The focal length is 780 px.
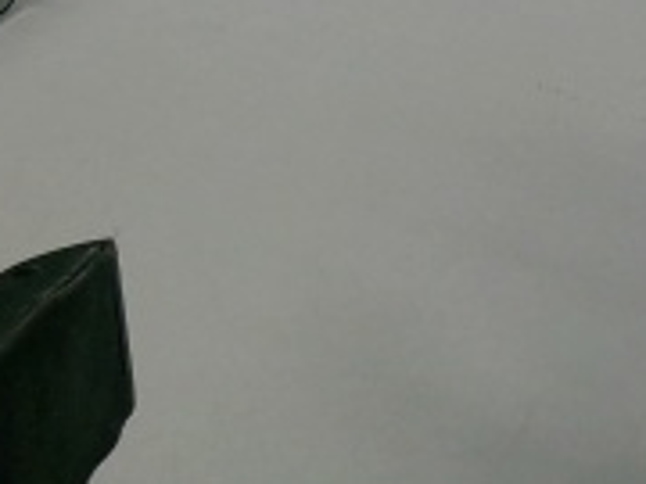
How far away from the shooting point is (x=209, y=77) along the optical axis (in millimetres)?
227

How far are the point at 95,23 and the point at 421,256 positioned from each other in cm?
14.9

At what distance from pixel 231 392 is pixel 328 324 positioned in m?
0.023

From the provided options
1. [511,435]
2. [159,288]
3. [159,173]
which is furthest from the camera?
[159,173]

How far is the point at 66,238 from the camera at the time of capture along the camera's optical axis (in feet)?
0.650

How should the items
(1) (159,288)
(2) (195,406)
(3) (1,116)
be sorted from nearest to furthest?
(2) (195,406) → (1) (159,288) → (3) (1,116)

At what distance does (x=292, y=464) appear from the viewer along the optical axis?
0.146 m

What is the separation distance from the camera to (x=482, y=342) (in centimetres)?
15.2

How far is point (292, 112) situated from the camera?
20.9cm

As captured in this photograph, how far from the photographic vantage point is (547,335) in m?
0.149

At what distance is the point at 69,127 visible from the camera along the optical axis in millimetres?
225

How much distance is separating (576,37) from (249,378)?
12.4 centimetres

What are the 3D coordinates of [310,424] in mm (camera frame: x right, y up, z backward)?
(-2, -34, -150)

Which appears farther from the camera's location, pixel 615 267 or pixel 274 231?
pixel 274 231

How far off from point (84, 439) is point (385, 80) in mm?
144

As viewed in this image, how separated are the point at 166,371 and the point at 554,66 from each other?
0.397 feet

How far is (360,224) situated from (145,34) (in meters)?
0.112

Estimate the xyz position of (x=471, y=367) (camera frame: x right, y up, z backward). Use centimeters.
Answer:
(2.9, -2.4, -14.9)

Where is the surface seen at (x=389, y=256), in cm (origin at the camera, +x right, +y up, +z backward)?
(1.5, -0.3, -17.1)

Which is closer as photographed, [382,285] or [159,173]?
[382,285]

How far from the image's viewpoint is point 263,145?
7.99 inches

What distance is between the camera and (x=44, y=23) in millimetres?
265

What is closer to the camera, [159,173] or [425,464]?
[425,464]
